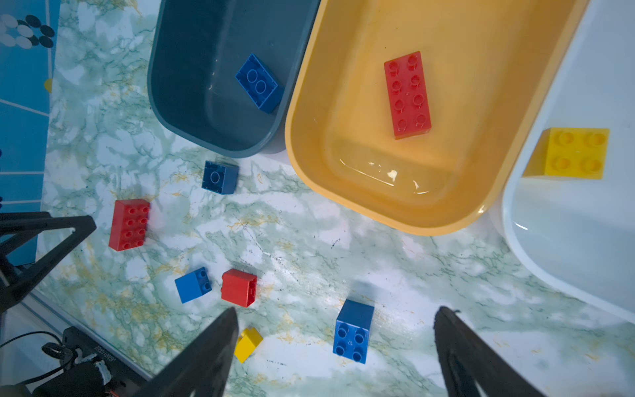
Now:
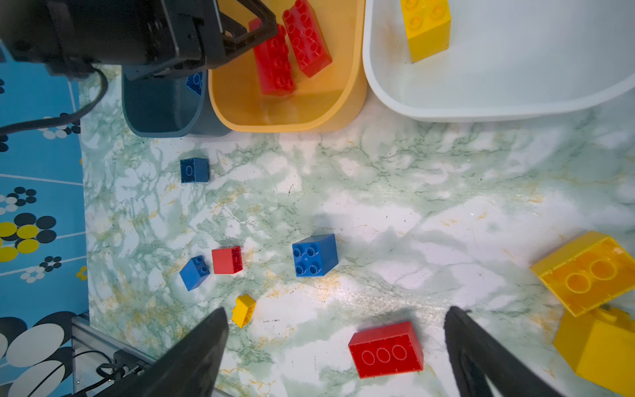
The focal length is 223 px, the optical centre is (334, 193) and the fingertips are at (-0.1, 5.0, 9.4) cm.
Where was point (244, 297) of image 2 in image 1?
[251, 332]
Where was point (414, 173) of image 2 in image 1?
[481, 285]
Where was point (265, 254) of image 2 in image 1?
[286, 296]
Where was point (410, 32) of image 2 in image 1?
[551, 168]
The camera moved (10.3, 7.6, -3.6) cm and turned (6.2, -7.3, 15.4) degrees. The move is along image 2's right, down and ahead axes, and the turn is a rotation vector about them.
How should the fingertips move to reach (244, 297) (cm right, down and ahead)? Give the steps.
Same point in image 1: (251, 332)
Lens distortion: small
With the camera's turn undone = (251, 332) rotated by (-6.2, 7.3, -15.4) degrees = (321, 378)
Disparity in y = 378 − 297 = 81 px
Pixels from centre = 378 − 193 = 185 px
Depth = (focal length × move down − pixels from centre × move ahead) ÷ disparity = (223 × 7.6 − 185 × (-3.6)) ÷ 81 = (1694.8 − (-666)) ÷ 81 = 2360.8 ÷ 81 = 29.1 cm
Right of the camera ≈ -11.9 cm
Down from the camera ≈ 12.8 cm
Offset = (right, down, depth) − fingertips = (-11.9, 12.8, 29.1) − (-0.1, 5.0, 9.4) = (-11.8, 7.8, 19.7) cm
Between the fingers? no
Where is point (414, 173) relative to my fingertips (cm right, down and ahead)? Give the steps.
Same point in image 1: (481, 285)
Lens distortion: small
With the camera's turn undone = (481, 285) rotated by (-6.2, 7.3, -15.4) degrees = (561, 272)
Disparity in x = 561 − 414 = 147 px
Pixels from centre = 561 − 334 = 227 px
Depth = (focal length × move right − pixels from centre × move ahead) ÷ disparity = (223 × 10.3 − 227 × (-3.6)) ÷ 147 = (2296.9 − (-817.2)) ÷ 147 = 3114.1 ÷ 147 = 21.2 cm
Right of the camera = (x − centre x) × depth ÷ focal length = (414 − 334) × 21.2 ÷ 223 = 7.6 cm
Down from the camera = (y − centre y) × depth ÷ focal length = (173 − 193) × 21.2 ÷ 223 = -1.9 cm
Offset = (right, down, depth) − fingertips = (7.6, -1.9, 21.2) − (-0.1, 5.0, 9.4) = (7.7, -6.9, 11.8) cm
Between the fingers? no
